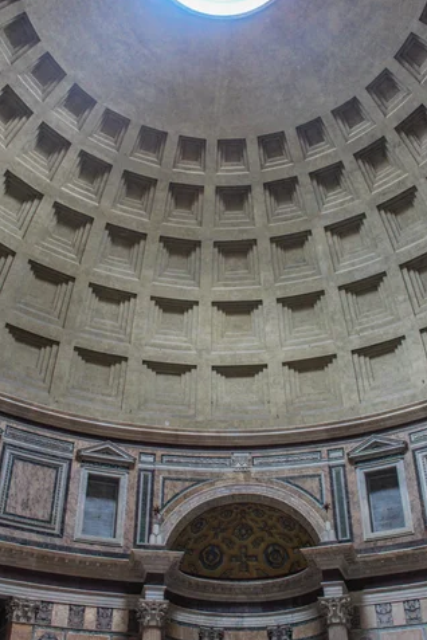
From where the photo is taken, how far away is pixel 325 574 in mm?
19942

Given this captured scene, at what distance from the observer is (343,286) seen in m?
25.2

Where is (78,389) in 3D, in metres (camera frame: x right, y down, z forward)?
(-4.65, 2.41, 24.06)

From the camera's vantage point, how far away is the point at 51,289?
24897mm

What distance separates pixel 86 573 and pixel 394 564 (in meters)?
8.92

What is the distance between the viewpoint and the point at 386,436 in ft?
73.1

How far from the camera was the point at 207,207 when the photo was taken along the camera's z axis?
84.7 ft

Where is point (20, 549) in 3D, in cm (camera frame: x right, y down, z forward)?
(-547, 651, 1964)

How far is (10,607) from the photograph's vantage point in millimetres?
19027

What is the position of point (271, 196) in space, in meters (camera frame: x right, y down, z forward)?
(2.14, -4.53, 25.94)

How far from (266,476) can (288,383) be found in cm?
367

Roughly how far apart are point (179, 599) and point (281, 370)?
8.48 meters

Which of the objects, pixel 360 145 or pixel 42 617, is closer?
pixel 42 617

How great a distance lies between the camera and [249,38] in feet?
78.3

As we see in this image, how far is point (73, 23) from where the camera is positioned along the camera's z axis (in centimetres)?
2267

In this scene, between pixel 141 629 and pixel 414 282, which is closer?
pixel 141 629

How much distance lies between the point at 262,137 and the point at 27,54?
8333 mm

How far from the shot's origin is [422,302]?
23.9 meters

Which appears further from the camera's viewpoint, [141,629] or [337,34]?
[337,34]

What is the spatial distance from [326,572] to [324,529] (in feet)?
5.01

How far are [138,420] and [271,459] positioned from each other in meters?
4.71
